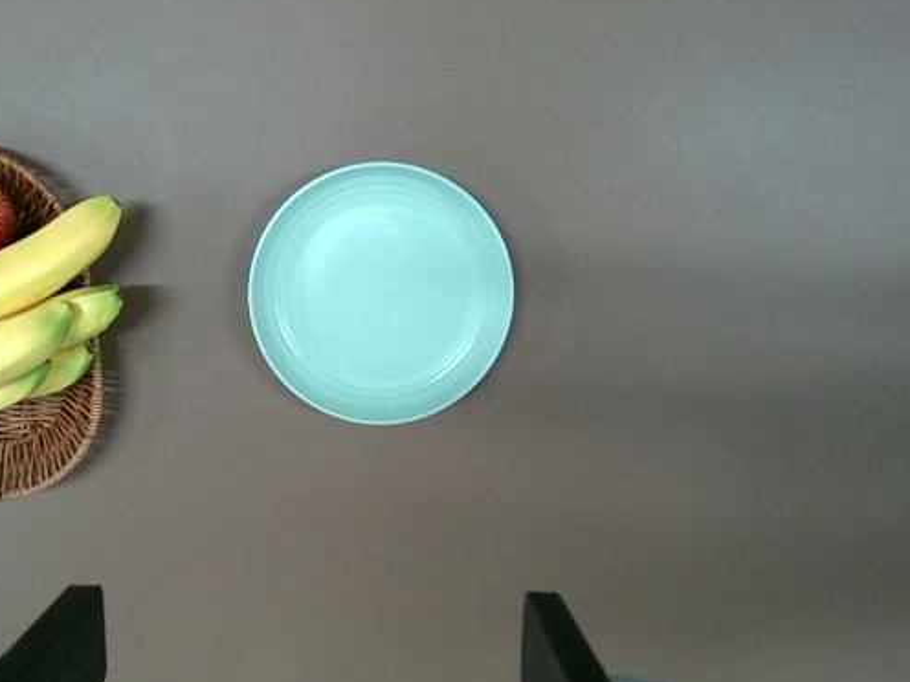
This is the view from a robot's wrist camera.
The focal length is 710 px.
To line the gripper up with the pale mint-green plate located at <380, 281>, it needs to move 1.0 in right.
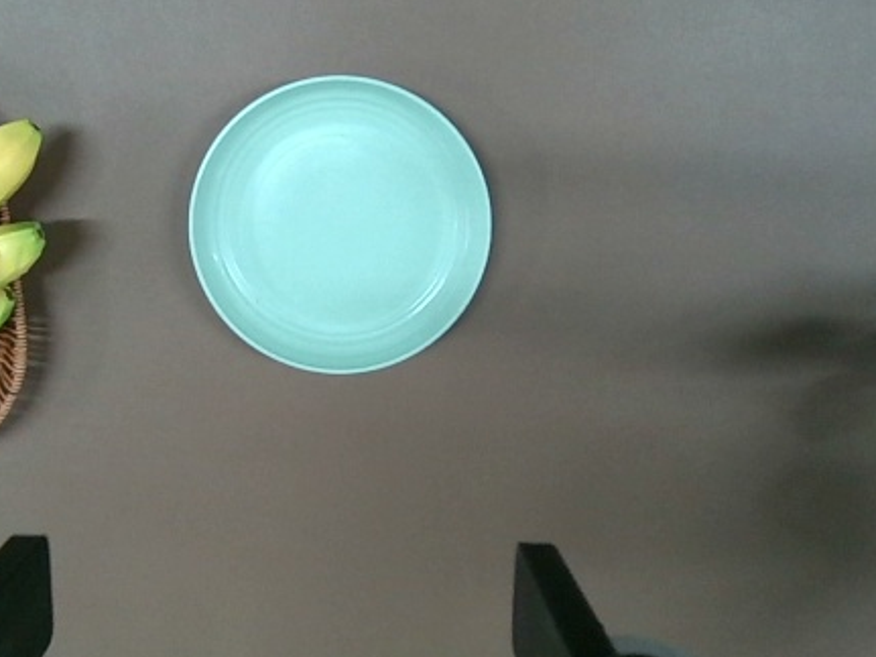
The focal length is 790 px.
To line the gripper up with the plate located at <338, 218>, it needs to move 0.5 in right.
